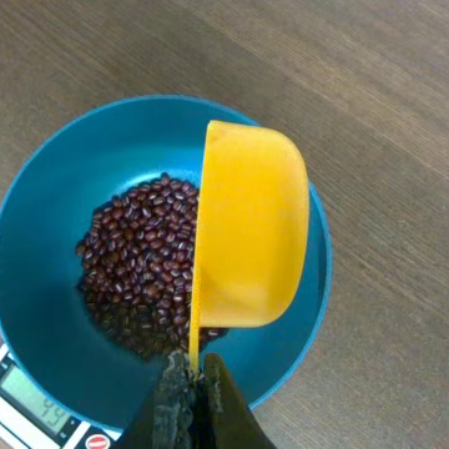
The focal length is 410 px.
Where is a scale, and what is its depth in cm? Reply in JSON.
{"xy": [30, 422], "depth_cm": 26.3}
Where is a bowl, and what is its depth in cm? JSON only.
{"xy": [135, 139], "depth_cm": 24.1}
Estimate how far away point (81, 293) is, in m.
0.251
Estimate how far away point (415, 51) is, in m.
0.332
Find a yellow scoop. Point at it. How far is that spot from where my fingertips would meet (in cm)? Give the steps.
Where the fingertips would meet: pixel (198, 372), depth ≈ 9.5 cm
Yellow scoop: pixel (251, 232), depth ≈ 10.2 cm
Ahead = object depth - fingertip depth = 10.2 - 9.5 = 0.7 cm
Right of the fingertips ≈ 1.3 cm
Down from the fingertips ≈ -3.3 cm
Total distance = sqrt(ahead^2 + right^2 + down^2) = sqrt(0.7^2 + 1.3^2 + (-3.3)^2) = 3.6 cm
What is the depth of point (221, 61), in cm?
33.2
